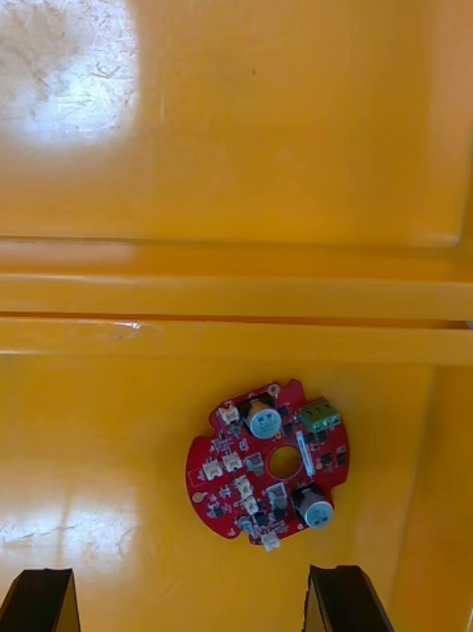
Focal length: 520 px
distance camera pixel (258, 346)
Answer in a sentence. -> The camera is separated from pixel (258, 346) by 19.8 centimetres.
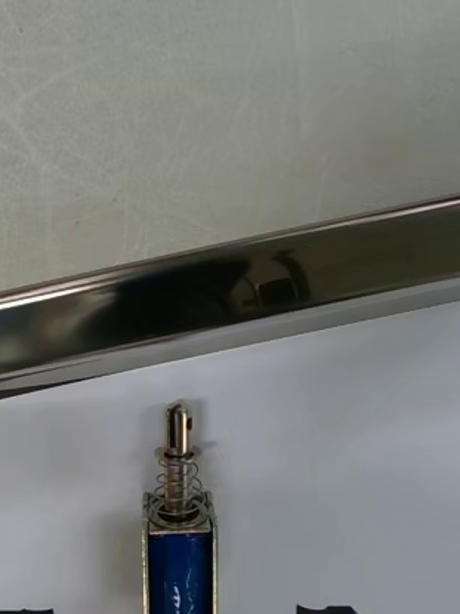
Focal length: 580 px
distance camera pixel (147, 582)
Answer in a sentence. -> The camera is separated from pixel (147, 582) by 11.3 centimetres.
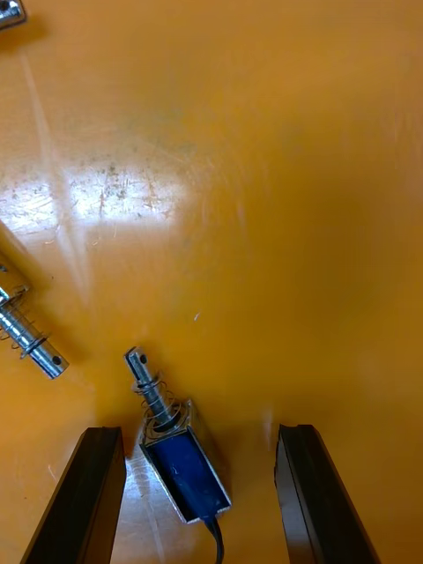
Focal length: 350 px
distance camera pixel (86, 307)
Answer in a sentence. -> The camera is separated from pixel (86, 307) by 9.6 centimetres.
